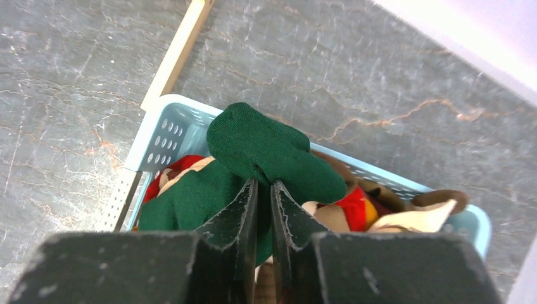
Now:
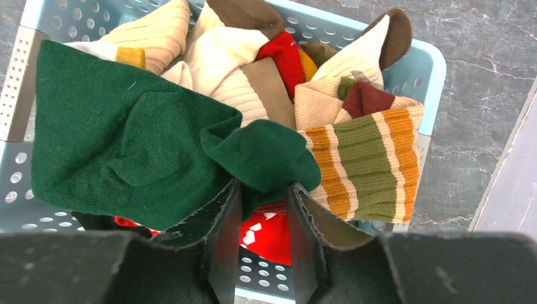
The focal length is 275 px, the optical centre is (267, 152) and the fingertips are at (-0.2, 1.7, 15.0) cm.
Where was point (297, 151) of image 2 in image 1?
out of view
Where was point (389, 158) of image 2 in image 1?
out of view
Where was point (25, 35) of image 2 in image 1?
[127, 177]
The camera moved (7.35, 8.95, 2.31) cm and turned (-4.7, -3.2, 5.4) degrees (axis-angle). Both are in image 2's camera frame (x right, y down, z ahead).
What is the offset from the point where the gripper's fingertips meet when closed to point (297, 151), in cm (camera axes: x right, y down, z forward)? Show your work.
Match in image 1: out of view, so can't triangulate
Depth by eye ~ 15.7 cm
Right of the camera = (x - centre x) * depth / focal length = (297 - 267) * 15.7 / 275 = 1.7 cm
Down from the camera = (y - centre y) * depth / focal length = (151 - 152) * 15.7 / 275 = -0.1 cm
From the fingertips = (right, down, depth) - fingertips = (1.7, -0.1, 15.7) - (-0.2, 1.7, 15.0) = (1.9, -1.8, 0.7) cm
Between the fingers? no
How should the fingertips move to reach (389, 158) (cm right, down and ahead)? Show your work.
Match in image 1: out of view, so can't triangulate
Depth by eye ~ 17.9 cm
Right of the camera = (x - centre x) * depth / focal length = (389 - 267) * 17.9 / 275 = 7.9 cm
Down from the camera = (y - centre y) * depth / focal length = (158 - 152) * 17.9 / 275 = 0.4 cm
From the fingertips = (right, down, depth) - fingertips = (7.9, 0.4, 17.9) - (-0.2, 1.7, 15.0) = (8.1, -1.3, 2.9) cm
Between the fingers? no
